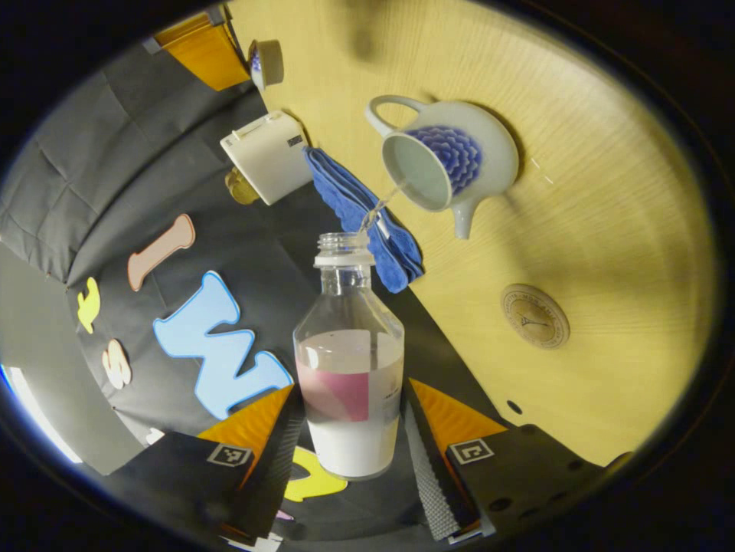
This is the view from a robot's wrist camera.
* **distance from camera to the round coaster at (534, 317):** 222 millimeters
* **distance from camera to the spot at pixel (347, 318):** 113 millimeters
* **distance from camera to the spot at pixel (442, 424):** 85 millimeters
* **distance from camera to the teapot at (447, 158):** 108 millimeters
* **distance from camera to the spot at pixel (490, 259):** 243 millimeters
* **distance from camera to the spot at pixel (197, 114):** 378 millimeters
